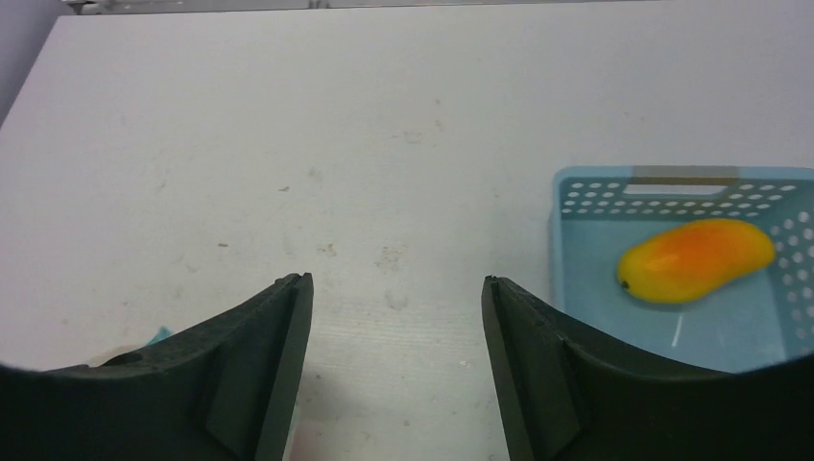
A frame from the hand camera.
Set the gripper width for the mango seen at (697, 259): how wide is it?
5.8 centimeters
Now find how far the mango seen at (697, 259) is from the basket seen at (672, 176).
7.1 centimeters
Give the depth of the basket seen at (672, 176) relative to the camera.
33.4 centimeters
